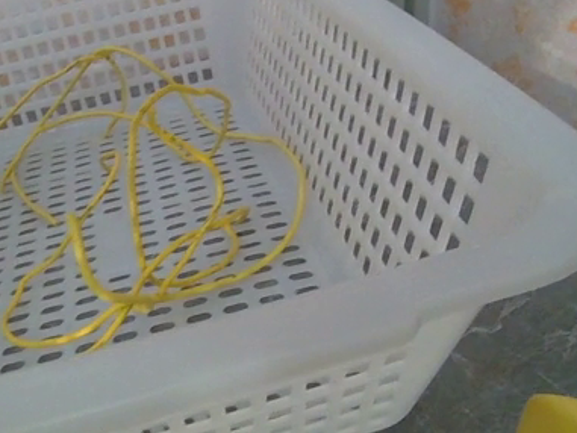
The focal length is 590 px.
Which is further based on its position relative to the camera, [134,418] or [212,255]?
[212,255]

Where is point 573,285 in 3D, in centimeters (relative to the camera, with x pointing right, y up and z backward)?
(11.4, -2.8, -25.4)

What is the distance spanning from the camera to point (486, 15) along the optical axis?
0.452 m

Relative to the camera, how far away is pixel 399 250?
0.217 m

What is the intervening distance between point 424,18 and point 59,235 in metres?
0.364

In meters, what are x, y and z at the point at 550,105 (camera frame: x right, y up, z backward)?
(0.177, 0.076, -0.423)

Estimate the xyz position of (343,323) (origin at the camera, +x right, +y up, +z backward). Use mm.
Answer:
(10, -19, -110)

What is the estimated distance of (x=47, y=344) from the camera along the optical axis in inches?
8.58

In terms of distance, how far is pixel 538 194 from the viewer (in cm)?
14.2

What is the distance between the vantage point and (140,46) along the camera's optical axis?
0.387 m

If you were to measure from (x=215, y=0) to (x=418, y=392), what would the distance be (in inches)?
11.58

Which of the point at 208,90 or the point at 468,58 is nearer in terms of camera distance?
the point at 468,58

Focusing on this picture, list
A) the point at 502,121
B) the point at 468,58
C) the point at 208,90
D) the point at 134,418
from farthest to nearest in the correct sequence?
1. the point at 208,90
2. the point at 468,58
3. the point at 502,121
4. the point at 134,418

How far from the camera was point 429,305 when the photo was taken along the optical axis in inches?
4.42

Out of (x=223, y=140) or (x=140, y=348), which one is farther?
(x=223, y=140)

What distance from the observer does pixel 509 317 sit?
24.3 centimetres

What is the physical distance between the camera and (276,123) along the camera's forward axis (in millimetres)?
341

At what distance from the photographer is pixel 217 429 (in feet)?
0.504

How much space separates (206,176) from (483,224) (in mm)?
191

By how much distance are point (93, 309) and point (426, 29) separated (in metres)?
0.177

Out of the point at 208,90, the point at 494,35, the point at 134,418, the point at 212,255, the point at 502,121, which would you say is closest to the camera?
the point at 134,418

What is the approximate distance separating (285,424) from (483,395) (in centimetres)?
8.5

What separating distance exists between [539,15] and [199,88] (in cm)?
23.0
